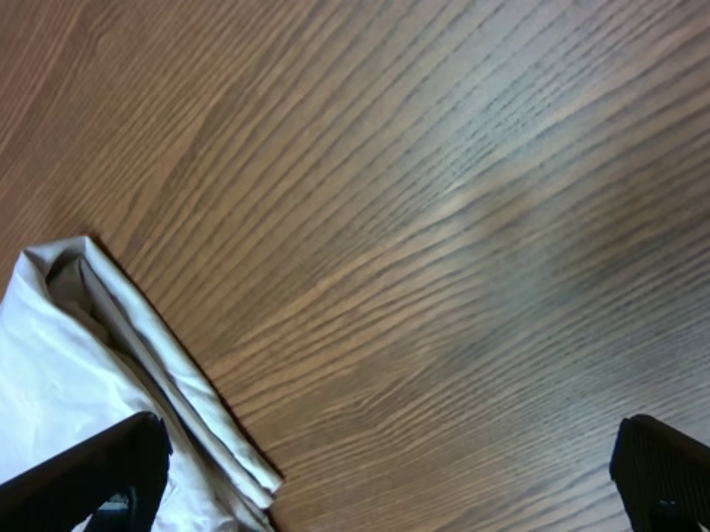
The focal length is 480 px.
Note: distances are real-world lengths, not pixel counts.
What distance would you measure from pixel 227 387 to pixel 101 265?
12.5 cm

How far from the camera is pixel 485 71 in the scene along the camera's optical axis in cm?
21.9

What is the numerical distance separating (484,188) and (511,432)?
0.444 feet

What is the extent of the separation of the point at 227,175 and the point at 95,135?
0.346 ft

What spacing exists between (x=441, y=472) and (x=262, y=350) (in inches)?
5.31

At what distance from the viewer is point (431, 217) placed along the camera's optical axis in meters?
0.248

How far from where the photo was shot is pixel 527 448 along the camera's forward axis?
258 mm

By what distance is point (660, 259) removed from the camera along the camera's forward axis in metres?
0.208

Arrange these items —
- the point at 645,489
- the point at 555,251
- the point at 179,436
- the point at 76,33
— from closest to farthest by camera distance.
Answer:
the point at 645,489 < the point at 555,251 < the point at 76,33 < the point at 179,436

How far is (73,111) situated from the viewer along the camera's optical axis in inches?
13.00

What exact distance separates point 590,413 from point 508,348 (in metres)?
0.053

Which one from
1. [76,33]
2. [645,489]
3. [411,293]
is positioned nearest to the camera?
[645,489]

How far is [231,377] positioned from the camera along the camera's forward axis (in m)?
0.334

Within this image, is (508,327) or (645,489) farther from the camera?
(508,327)

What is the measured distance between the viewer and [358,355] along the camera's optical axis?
288 millimetres

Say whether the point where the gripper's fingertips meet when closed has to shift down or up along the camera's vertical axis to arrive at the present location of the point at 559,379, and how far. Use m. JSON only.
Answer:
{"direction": "down", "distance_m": 0.024}

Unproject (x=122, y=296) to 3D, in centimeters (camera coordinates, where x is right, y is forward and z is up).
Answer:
(-16.4, 35.3, -2.2)

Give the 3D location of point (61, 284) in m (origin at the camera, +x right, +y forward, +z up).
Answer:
(-0.208, 0.356, -0.013)

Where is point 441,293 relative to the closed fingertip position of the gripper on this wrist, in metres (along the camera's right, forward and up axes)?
(0.040, 0.162, 0.020)

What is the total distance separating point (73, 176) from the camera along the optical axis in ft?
1.135

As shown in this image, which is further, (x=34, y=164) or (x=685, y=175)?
(x=34, y=164)

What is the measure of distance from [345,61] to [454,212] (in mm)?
95

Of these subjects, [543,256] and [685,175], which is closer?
[685,175]

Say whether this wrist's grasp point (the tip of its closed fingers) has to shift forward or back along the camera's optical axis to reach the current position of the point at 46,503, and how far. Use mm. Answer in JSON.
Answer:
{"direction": "back", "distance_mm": 28}

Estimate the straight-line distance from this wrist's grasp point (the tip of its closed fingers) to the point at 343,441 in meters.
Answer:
0.229

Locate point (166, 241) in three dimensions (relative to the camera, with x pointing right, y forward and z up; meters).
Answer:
(-0.124, 0.326, 0.016)

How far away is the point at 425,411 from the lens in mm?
279
